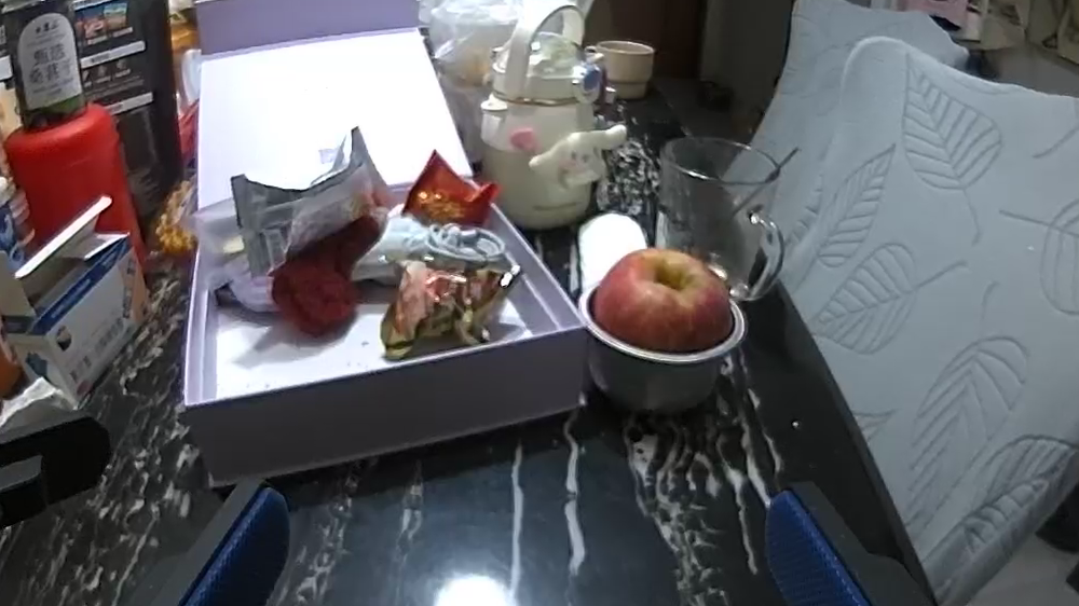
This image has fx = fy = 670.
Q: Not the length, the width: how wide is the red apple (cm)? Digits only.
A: 7.7
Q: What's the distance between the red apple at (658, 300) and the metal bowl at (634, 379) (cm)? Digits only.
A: 4.7
